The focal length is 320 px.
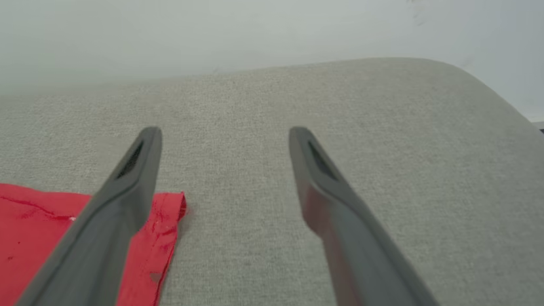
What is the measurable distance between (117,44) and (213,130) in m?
0.349

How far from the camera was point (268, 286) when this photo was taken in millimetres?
204

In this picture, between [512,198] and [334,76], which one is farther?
[334,76]

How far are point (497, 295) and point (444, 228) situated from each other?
1.78 inches

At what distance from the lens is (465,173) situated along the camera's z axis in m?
0.274

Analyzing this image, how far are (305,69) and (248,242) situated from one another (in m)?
0.256

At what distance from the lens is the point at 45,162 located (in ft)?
0.894

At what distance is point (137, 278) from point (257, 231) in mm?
83

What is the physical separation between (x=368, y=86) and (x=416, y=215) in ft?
0.547

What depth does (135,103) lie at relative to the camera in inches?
13.74

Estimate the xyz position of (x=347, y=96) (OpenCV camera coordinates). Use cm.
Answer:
(7.8, -6.0, 34.9)

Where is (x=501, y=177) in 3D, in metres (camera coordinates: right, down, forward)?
(0.175, 0.018, 0.274)

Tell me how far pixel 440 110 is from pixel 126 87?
0.357 metres

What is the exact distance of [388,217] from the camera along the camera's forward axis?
0.791 feet

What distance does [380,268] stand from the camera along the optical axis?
7.1cm

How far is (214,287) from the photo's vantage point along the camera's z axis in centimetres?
20.1

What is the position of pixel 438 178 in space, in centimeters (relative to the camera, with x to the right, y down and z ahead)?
(12.6, 1.8, 26.9)

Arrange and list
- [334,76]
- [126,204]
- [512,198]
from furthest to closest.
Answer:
1. [334,76]
2. [512,198]
3. [126,204]

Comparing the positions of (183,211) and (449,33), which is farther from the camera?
(449,33)

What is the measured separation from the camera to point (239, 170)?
0.267 m

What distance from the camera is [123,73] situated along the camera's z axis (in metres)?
0.557

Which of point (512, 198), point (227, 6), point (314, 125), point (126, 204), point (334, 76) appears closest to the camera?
point (126, 204)

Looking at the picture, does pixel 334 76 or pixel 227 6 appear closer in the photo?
pixel 334 76
